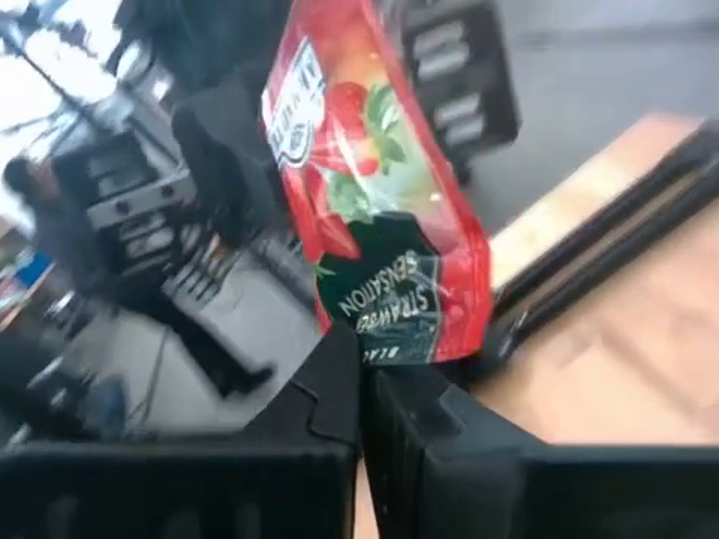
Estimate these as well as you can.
The depth of pixel (411,24) is 18.4 centimetres.
Of pixel (444,295) and pixel (496,35), the one farther from the camera is pixel (496,35).
The picture puts pixel (184,117) at a depth of 17.1 centimetres.
Seen from the camera, pixel (590,337) lies at a depth of 50.7 centimetres.
Pixel (420,421) is at a depth of 6.5 centimetres.
The scene depth at pixel (529,249) is 65.5 centimetres.
